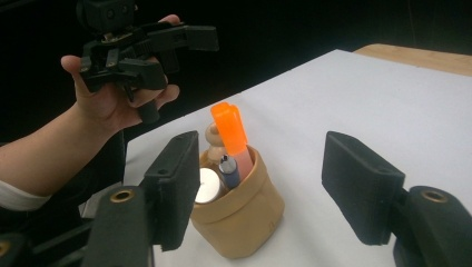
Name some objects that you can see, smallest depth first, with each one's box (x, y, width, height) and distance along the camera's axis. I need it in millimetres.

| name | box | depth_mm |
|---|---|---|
| blue pen | [219, 155, 21, 34] | 136 |
| white cylindrical object | [195, 168, 28, 36] | 171 |
| orange highlighter | [210, 102, 43, 79] | 175 |
| tan pen holder | [190, 147, 95, 111] | 186 |
| wooden peg doll | [205, 122, 22, 43] | 215 |

